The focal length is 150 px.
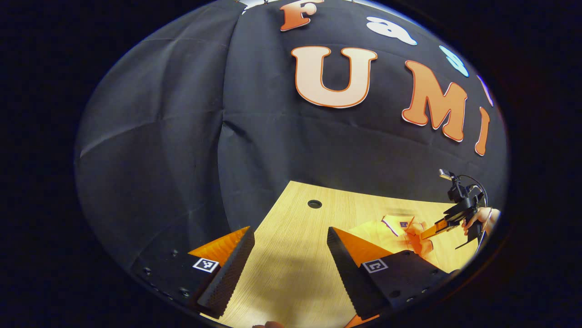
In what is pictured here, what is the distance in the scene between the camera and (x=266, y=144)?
0.545 m

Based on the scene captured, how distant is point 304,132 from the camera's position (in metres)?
0.508

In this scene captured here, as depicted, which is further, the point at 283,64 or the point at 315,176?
the point at 315,176

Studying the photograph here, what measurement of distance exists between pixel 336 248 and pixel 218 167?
23.32 inches

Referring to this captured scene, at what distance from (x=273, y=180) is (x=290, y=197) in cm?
11.1

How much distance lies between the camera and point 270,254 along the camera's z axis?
0.309 m

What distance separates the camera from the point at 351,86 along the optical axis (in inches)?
14.74

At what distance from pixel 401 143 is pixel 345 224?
0.390 metres

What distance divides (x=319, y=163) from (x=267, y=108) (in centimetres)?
30.7

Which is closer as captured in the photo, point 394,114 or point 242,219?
point 394,114

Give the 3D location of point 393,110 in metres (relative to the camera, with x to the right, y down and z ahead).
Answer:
(0.346, -0.219, 0.364)

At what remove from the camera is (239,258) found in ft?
0.307

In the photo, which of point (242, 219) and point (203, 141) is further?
point (242, 219)

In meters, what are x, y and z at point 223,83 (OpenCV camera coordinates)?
(-0.279, -0.392, 0.452)

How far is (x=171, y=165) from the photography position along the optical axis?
39.5cm

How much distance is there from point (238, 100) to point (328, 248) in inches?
25.10

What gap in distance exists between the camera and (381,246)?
0.317 metres

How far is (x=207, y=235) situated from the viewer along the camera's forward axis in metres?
0.566

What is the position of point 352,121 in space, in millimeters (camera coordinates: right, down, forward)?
(207, -177, 438)

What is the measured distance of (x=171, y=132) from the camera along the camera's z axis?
0.367m

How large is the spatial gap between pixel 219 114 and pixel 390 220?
31.64 inches
